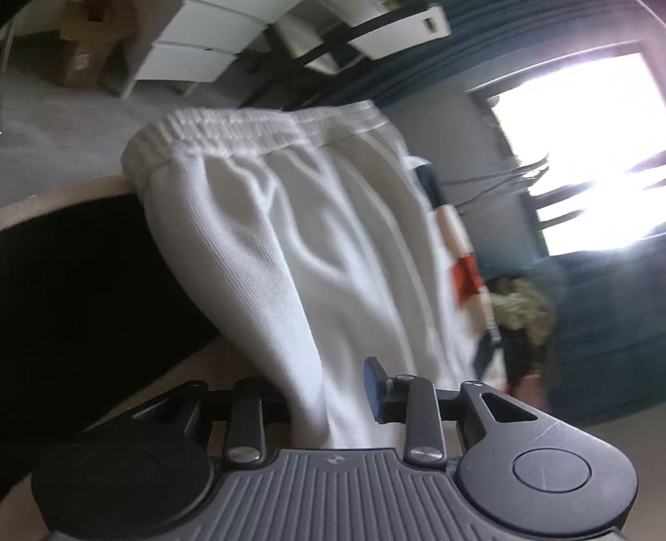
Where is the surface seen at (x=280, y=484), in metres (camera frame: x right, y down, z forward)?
(-0.011, 0.038, 0.051)

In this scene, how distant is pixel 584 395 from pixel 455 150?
1906mm

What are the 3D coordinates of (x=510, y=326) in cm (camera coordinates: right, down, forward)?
(85.5, 18.2, 137.0)

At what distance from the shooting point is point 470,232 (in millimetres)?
1693

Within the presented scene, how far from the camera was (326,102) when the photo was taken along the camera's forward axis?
63.88 inches

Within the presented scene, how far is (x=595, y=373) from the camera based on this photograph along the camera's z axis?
5.026 feet

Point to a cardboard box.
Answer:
[88, 46]

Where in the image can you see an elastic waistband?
(233, 129)

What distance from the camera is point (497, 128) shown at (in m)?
1.435

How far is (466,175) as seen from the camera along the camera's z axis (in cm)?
158.6

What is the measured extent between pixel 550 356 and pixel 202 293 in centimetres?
193.9

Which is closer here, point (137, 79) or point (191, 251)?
point (191, 251)

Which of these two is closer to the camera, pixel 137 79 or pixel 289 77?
pixel 137 79

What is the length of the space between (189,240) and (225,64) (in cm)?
121.6

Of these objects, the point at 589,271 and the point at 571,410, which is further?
the point at 571,410

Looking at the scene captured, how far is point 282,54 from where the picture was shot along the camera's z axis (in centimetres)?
97.1

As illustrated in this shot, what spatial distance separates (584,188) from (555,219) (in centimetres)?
30.2

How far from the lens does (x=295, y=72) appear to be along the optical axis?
1.003 m

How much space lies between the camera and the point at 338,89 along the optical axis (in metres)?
1.555
